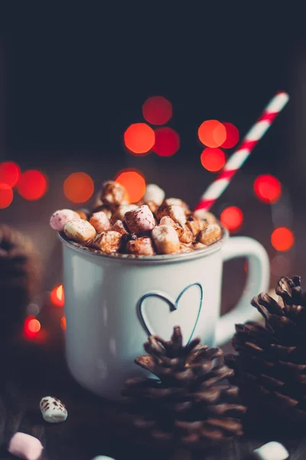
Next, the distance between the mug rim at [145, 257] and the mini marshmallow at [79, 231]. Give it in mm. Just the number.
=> 39
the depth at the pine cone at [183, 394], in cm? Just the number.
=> 32.6
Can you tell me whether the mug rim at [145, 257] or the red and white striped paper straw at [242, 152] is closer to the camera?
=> mug rim
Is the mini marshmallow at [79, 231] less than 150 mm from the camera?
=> No.
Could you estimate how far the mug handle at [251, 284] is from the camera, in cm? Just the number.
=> 40.2
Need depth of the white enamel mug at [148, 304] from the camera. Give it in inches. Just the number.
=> 13.8
